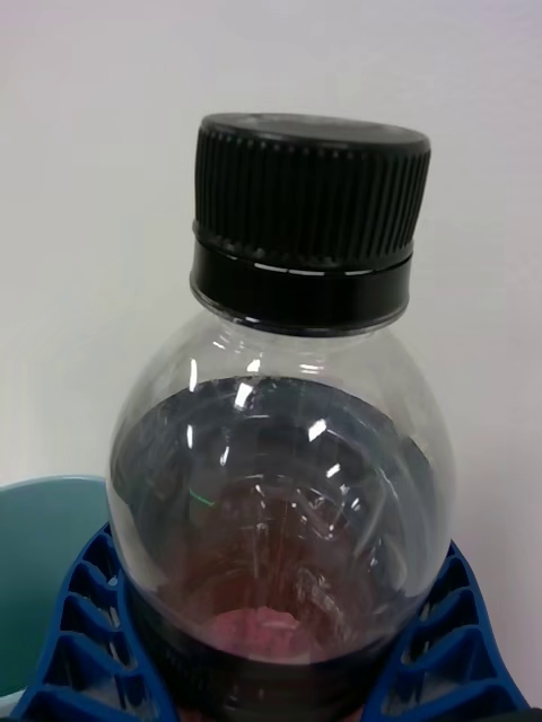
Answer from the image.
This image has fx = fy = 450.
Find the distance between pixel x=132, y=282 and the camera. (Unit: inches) 11.4 in or so.
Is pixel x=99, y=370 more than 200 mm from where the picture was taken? yes
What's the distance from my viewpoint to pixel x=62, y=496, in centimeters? Maybe 32.4 cm.
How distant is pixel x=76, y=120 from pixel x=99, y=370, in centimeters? Looks like 17.5 cm.
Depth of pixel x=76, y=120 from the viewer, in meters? The camera is 0.283 m from pixel x=76, y=120.
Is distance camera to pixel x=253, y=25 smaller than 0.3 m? yes
